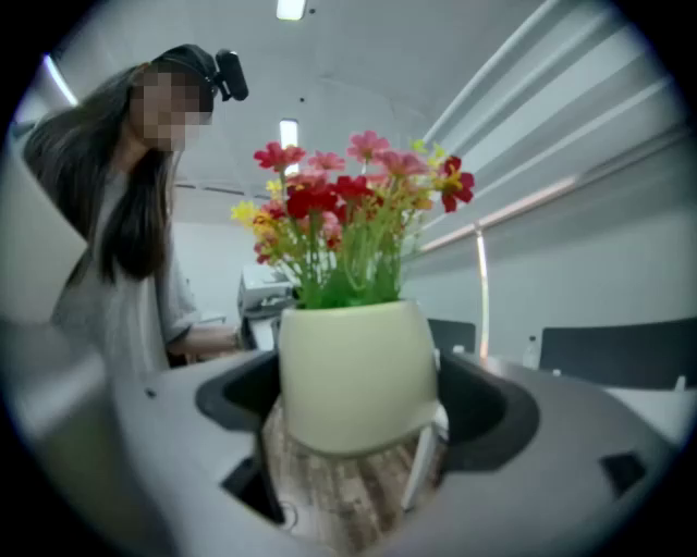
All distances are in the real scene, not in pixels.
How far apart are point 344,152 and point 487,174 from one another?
6.537 ft

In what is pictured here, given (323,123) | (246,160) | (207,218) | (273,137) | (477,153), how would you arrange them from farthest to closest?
1. (207,218)
2. (246,160)
3. (273,137)
4. (323,123)
5. (477,153)

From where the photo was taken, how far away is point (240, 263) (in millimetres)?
3067

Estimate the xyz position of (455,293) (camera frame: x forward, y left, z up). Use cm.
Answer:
(137.9, -97.9, -17.0)

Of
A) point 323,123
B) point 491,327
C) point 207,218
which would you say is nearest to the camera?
point 491,327

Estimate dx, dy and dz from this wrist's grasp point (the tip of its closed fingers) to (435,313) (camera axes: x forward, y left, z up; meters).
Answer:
(1.505, -0.902, -0.360)

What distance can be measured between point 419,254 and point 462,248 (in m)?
0.636

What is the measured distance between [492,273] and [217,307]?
4.184 meters

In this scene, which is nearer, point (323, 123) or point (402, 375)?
point (402, 375)

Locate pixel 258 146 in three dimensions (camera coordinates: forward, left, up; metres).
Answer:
(2.073, 1.510, 2.115)

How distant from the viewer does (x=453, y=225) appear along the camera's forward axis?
131.2 centimetres

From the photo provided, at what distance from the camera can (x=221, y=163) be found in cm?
236.7

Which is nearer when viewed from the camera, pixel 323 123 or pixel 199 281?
pixel 323 123

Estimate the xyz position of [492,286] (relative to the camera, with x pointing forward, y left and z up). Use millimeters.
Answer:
(1008, -1066, -87)

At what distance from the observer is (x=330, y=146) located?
2027 millimetres

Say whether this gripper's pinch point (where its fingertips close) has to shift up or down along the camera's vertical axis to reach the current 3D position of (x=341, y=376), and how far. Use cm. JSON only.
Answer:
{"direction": "up", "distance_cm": 1.7}

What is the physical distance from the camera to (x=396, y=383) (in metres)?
0.053

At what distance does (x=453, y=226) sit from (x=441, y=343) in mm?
1012

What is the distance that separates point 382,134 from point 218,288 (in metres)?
3.913

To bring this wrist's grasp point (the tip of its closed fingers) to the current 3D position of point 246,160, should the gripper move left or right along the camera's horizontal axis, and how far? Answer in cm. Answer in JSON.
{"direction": "left", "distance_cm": 190.1}

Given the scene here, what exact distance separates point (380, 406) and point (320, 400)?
0.023 meters

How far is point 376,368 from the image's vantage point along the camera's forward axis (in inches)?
2.06

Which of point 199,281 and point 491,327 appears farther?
point 199,281

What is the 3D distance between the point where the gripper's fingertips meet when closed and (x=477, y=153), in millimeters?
1301

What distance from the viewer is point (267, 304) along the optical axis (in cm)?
19.8

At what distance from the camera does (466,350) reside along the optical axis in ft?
2.781

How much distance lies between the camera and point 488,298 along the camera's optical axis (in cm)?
103.7
